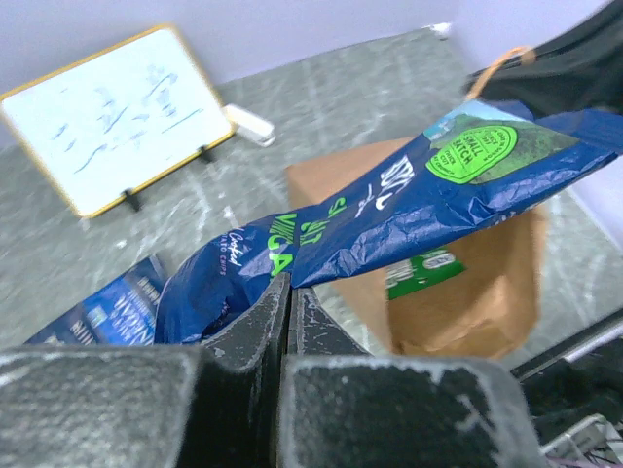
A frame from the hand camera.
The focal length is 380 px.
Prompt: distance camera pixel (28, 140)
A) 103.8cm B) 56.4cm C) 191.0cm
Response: B

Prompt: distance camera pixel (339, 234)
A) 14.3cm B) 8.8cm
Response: A

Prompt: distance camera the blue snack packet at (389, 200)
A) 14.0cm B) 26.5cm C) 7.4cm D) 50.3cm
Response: A

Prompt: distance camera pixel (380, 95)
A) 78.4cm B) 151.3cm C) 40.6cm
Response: A

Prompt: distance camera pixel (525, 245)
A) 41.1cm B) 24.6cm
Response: A

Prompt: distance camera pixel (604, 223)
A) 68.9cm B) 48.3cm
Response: A

